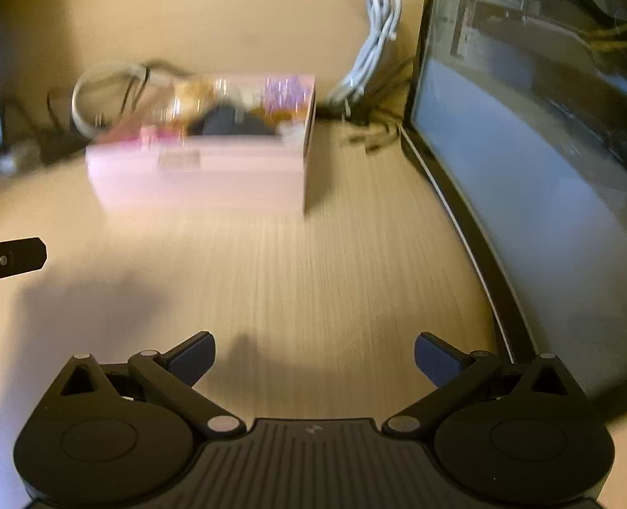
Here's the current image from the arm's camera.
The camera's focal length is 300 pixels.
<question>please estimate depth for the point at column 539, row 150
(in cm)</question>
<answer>13.8 cm</answer>
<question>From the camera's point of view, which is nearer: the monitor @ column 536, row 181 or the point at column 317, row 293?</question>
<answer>the monitor @ column 536, row 181</answer>
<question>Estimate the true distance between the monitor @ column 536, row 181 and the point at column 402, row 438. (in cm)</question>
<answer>16.9 cm</answer>
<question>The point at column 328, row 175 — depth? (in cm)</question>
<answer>29.8 cm</answer>
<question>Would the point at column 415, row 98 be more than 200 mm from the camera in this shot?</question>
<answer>yep</answer>
